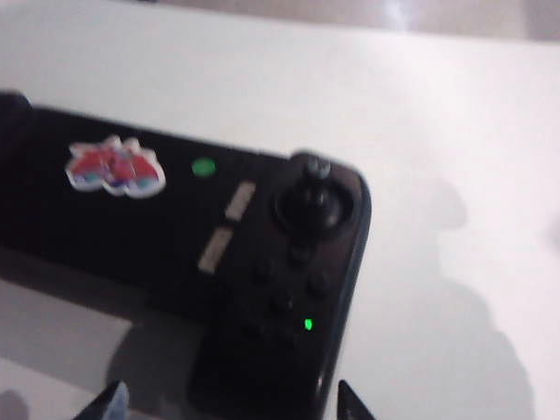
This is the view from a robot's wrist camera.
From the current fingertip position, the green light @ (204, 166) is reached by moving 21 millimetres left, 7 millimetres up and 104 millimetres forward.
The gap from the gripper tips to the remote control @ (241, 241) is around 60 millimetres.
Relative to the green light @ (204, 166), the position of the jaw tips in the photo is lower.
